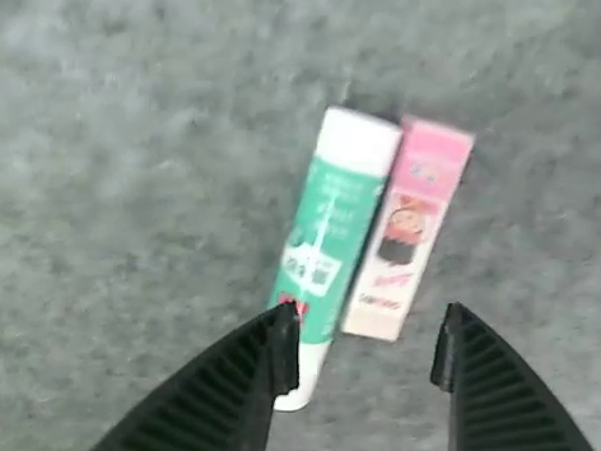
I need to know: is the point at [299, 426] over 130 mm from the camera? Yes
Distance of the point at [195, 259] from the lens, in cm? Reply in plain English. The point at [195, 259] has a depth from the camera of 16.6 cm.
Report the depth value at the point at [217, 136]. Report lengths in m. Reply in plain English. Measured from the camera, the point at [217, 136] is 0.156 m away.
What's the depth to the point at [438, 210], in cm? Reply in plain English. From the viewpoint of this photo, the point at [438, 210] is 14.8 cm away.
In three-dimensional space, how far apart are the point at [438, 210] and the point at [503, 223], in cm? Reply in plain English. The actual distance between the point at [438, 210] and the point at [503, 223] is close to 2.7 cm.
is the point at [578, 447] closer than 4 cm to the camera No
